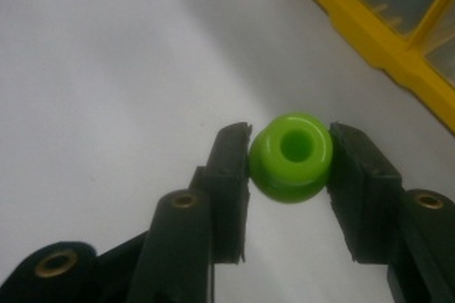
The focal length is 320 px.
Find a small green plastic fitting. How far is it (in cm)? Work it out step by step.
Pixel: (292, 144)
Edge pixels: (290, 113), (290, 202)
Size in pixels = 202 − 113 = 89 px
Physical size ≈ 2.5 cm
Depth = focal length × physical size / size in pixels = 320 × 2.5 / 89 = 9.0 cm
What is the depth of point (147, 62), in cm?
22.6
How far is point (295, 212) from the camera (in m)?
0.18
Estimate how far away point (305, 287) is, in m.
0.17
